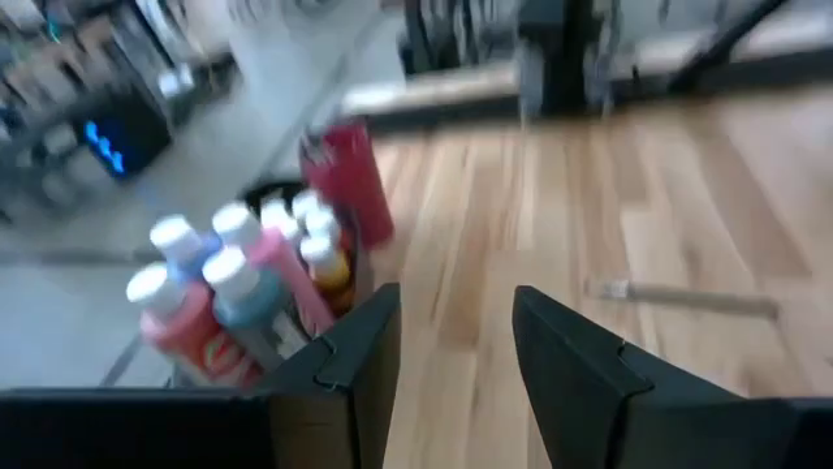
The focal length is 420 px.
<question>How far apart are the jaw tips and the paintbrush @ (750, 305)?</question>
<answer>Roughly 33.5 cm</answer>
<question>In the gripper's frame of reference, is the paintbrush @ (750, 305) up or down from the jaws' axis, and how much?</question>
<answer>10.6 cm down</answer>
